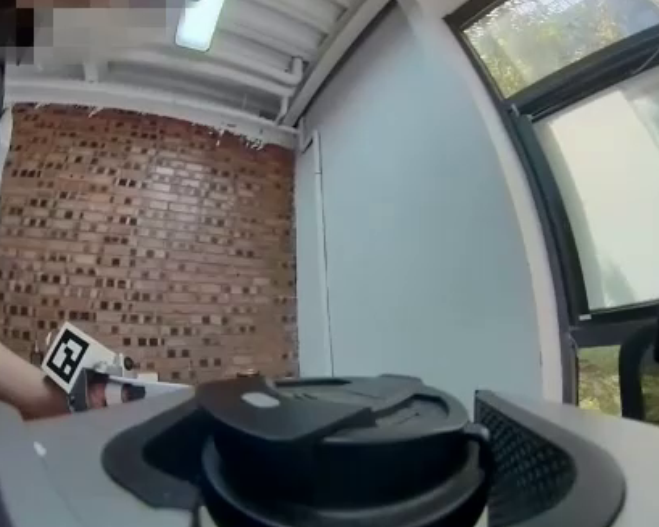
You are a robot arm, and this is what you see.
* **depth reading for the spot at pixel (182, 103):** 53 inches.
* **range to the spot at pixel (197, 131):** 59 inches.
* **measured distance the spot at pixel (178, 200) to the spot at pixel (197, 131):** 22 inches.
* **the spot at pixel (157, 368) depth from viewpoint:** 43 inches.
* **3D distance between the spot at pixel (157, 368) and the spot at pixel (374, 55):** 80 inches.
